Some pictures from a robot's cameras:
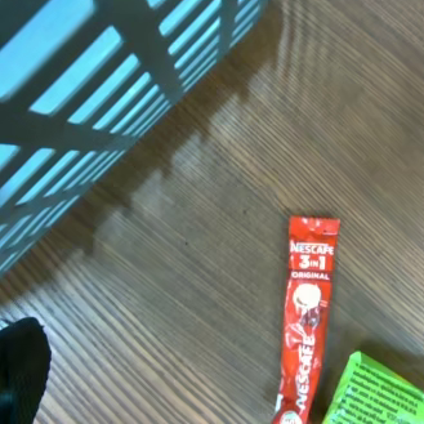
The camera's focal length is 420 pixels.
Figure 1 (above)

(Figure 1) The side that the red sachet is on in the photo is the right.
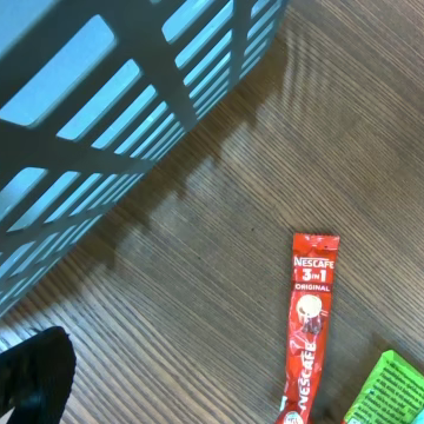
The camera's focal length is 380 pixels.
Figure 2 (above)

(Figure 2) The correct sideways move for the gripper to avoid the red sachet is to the left.
